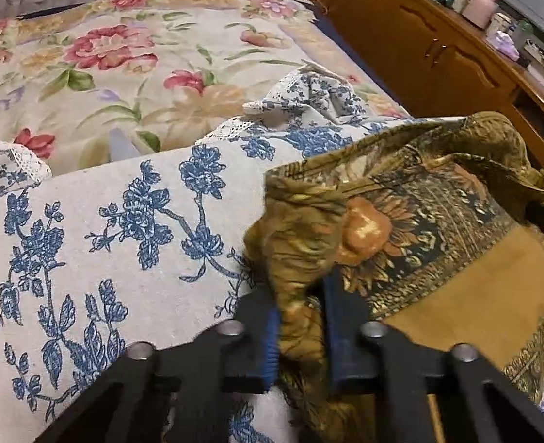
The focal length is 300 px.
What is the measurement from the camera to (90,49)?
1.927ft

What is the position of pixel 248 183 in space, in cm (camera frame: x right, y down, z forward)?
(-1.2, -1.9, 15.0)

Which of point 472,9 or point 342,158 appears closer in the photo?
point 342,158

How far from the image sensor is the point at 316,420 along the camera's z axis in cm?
8.9

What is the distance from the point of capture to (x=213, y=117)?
537 mm

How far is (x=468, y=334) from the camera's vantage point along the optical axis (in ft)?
0.329

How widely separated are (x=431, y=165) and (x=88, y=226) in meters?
0.175

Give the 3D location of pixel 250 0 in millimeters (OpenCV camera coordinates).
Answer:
(-103, -826, 914)

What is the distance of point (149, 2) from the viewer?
760 mm

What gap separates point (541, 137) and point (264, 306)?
1.227 m

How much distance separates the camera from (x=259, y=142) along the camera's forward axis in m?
0.167

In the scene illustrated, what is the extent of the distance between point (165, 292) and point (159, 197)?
1.80 inches

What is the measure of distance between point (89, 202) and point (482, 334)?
18.8 centimetres

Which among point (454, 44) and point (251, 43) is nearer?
point (251, 43)

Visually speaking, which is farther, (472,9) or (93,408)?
(472,9)

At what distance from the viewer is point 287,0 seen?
1.009 metres

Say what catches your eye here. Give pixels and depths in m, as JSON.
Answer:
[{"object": "floral blanket", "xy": [127, 67], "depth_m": 0.574}, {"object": "wooden cabinet", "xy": [423, 33], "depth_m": 0.997}]

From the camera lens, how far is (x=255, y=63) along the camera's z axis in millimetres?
677
